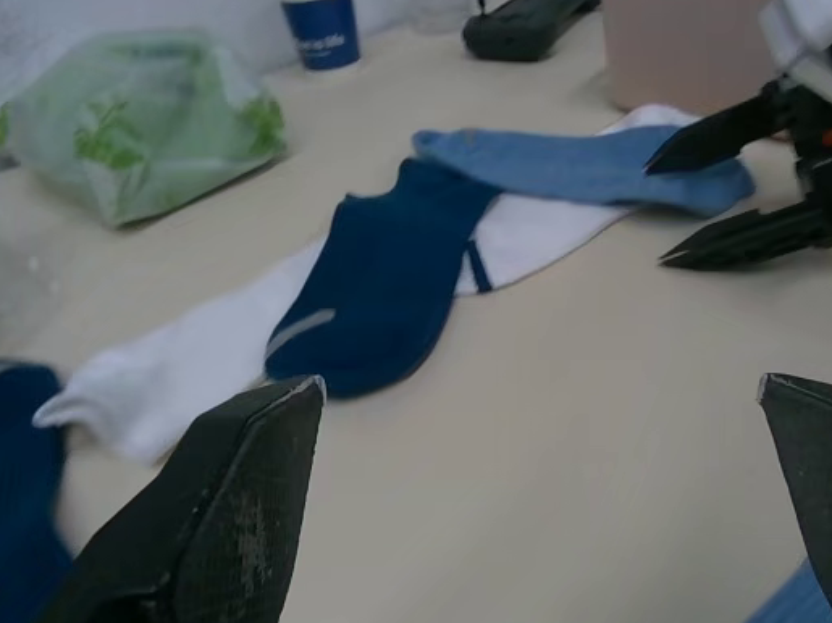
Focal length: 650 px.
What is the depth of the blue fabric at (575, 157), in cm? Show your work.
Actual size ≈ 22.4 cm
Edge pixels: (414, 138), (752, 179)
Size in the image = √((752 - 414)² + (179 - 138)²) = 340 px
Depth = focal length × actual size / size in the image = 650 × 22.4 / 340 = 42.8 cm
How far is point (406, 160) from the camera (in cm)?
42.4
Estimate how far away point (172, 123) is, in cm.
43.0
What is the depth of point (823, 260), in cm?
30.8
